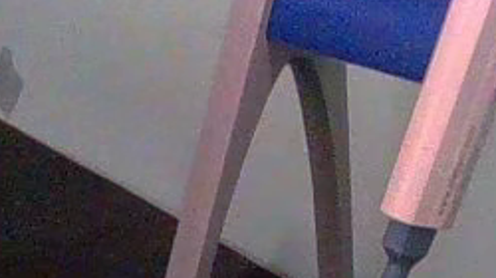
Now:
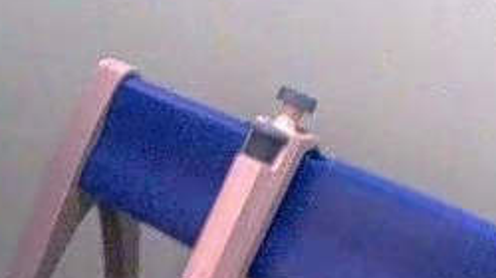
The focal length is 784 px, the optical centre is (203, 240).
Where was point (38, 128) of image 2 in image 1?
[215, 9]
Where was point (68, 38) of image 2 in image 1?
out of view
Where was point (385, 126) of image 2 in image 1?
out of view
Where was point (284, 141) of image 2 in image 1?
out of view
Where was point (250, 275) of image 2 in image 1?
out of view
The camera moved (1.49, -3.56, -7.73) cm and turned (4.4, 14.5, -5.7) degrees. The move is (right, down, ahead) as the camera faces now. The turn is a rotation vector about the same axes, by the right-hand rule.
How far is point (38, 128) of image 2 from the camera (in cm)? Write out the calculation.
Match in image 1: (215, 9)
Lens distortion: small
With the camera's turn undone = (215, 9) rotated by (-4.4, -14.5, 5.7) degrees = (35, 61)
Parallax in y = 61 - 128 = -67 px
Pixels from centre = 61 - 240 = -179 px
Depth = (focal length * move down - pixels from centre * move ahead) / parallax = (784 * (-3.56) - (-179) * (-7.73)) / (-67) = (-2791.04 - 1383.67) / (-67) = -4174.71 / (-67) = 62.3 cm
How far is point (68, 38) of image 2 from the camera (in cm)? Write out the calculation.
Match in image 1: out of view, so can't triangulate
Estimated depth ≈ 59.5 cm
